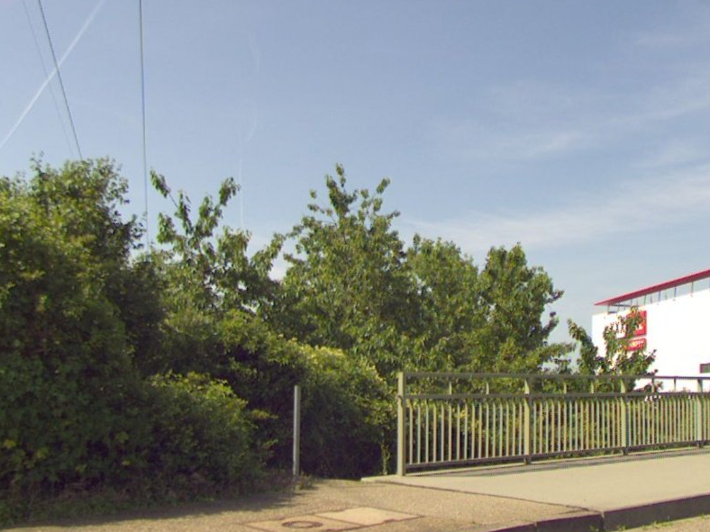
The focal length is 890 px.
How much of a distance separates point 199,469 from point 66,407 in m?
1.70

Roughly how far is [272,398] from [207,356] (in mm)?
1097

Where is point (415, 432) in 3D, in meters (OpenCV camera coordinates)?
(0.73, 1.95, 10.76)

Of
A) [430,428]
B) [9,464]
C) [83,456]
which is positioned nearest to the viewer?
[9,464]

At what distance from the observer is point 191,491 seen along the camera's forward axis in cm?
856

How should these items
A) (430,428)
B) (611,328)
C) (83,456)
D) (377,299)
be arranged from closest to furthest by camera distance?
(83,456) → (430,428) → (611,328) → (377,299)

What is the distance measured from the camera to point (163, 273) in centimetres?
1375

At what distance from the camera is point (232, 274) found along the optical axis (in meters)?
15.5

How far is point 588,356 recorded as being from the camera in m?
17.6

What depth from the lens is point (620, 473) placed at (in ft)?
35.8

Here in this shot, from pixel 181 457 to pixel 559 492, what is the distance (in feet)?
12.4

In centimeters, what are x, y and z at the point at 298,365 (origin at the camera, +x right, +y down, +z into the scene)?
(-73, 125, 1151)

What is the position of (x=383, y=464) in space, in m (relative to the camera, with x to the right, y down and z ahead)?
(0.37, 2.57, 11.85)

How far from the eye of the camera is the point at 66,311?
26.9ft

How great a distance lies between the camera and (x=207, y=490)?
28.3ft

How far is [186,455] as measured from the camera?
8.61 m

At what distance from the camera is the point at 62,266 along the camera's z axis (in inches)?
334

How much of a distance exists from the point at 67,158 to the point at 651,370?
453 inches

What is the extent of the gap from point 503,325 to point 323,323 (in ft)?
22.6

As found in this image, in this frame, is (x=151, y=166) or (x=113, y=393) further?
(x=151, y=166)

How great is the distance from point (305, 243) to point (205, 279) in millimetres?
6091

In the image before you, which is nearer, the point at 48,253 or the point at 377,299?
the point at 48,253

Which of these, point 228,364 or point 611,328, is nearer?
point 228,364
